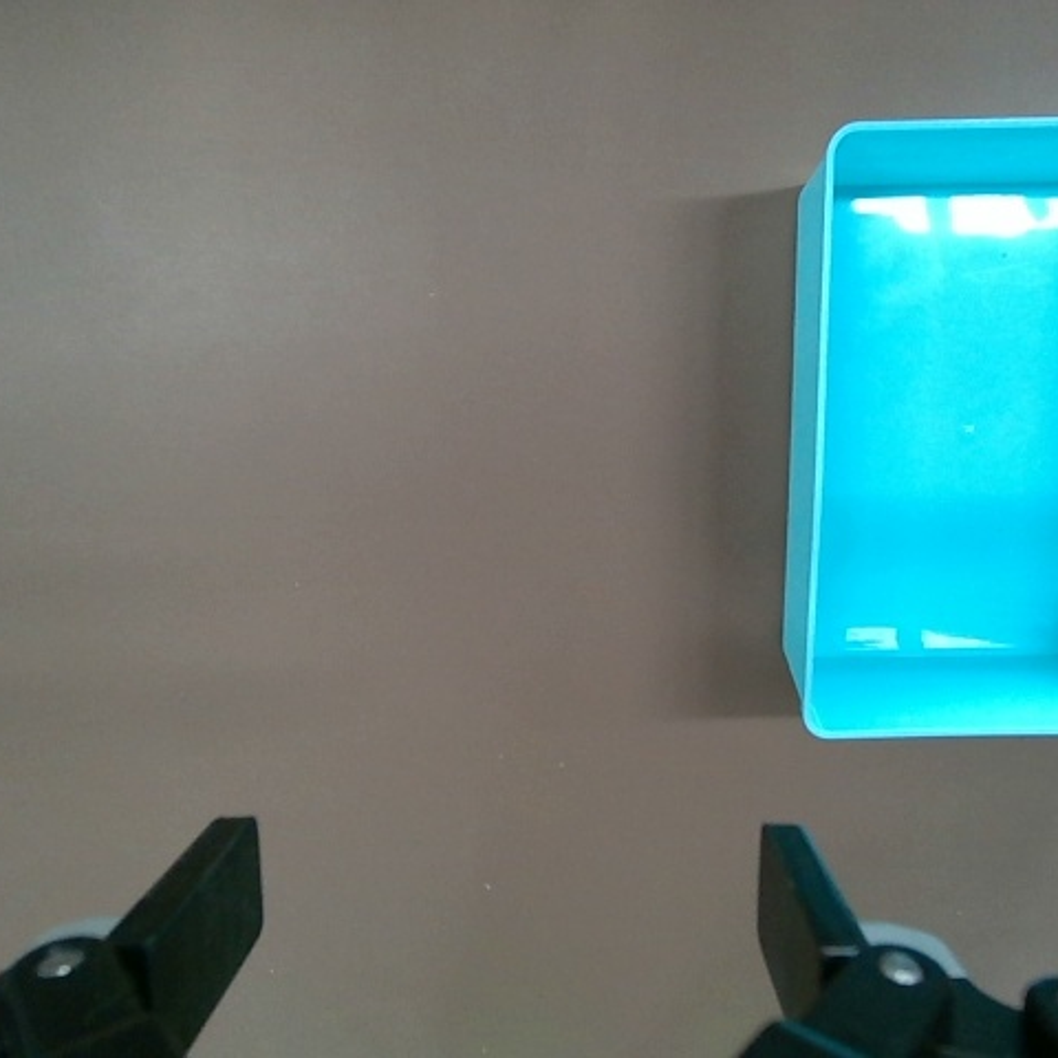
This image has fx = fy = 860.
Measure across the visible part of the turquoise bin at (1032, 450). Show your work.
Actual size ≈ 31.6 cm
Opposite edges: (1029, 120), (1029, 732)
Apparent size = 732 - 120 = 612 px
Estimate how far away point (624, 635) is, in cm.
56.9
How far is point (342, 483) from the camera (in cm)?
55.2
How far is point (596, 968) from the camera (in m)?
0.625
